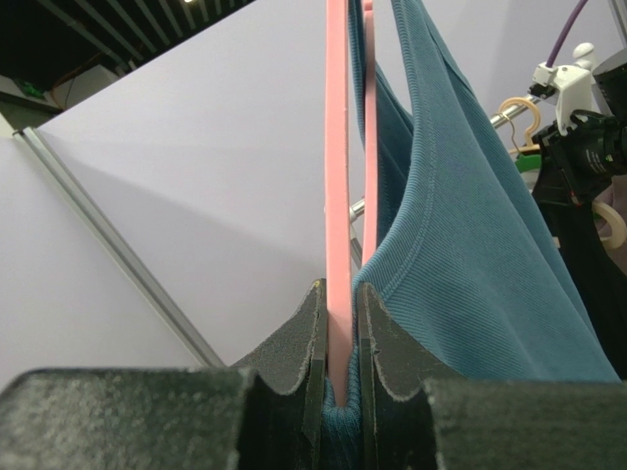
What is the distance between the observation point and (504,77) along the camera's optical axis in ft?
2.97

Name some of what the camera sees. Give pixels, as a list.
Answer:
- pink hanger (338, 196)

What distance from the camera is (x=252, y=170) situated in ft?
2.87

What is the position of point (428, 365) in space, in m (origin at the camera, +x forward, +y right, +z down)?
(0.075, 0.021, 0.024)

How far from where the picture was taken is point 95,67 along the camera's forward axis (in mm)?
4002

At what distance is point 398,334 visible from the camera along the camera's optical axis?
0.09 m

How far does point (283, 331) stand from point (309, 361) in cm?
1.8

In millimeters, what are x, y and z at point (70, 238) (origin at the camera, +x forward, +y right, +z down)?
(779, -428, 6)

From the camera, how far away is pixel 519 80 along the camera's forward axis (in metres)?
0.91

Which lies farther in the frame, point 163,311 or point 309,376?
point 163,311

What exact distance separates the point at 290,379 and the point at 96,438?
40mm

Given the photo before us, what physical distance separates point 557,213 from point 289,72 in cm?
57.7

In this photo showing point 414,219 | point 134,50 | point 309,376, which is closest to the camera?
point 309,376

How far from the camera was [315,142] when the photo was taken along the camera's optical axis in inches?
34.78

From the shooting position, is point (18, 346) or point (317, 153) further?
point (317, 153)

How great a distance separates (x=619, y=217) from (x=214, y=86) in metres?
0.72

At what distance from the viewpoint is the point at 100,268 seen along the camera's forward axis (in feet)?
2.65

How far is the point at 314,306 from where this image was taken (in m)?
0.11
